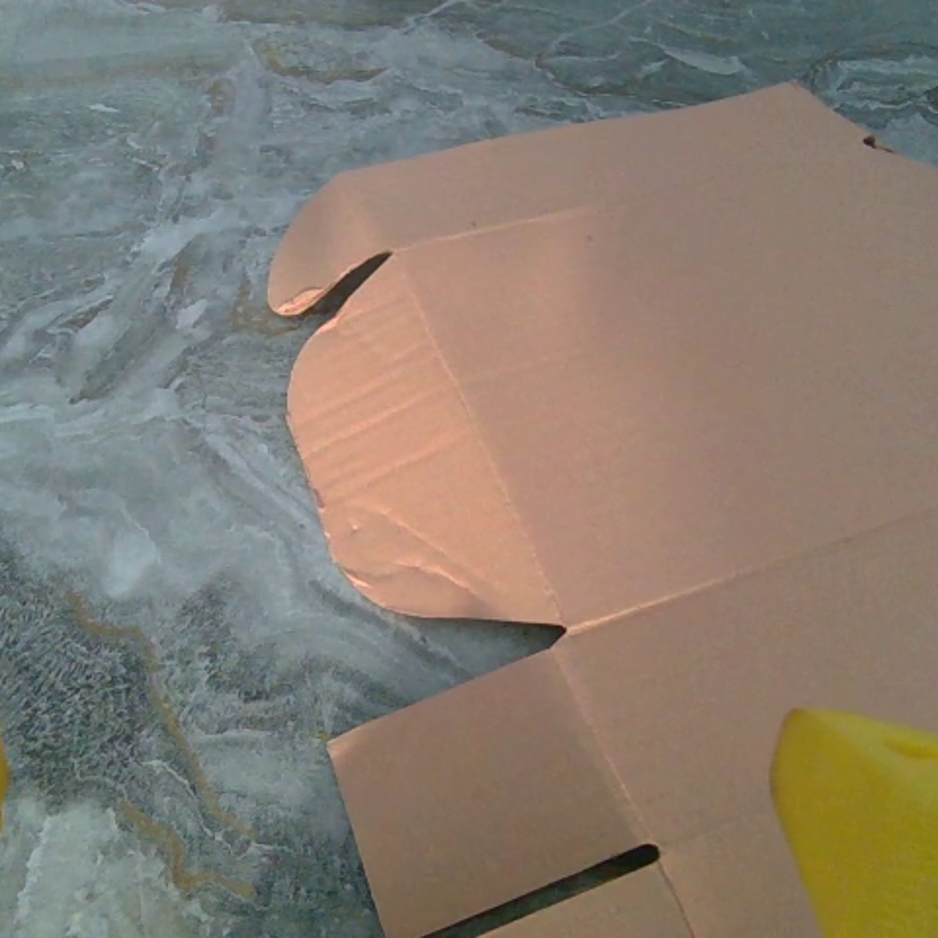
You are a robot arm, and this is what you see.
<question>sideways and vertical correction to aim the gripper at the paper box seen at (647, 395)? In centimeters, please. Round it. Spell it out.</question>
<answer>Right six centimetres, up one centimetre.</answer>
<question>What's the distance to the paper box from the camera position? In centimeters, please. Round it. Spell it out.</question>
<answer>Seventeen centimetres.</answer>
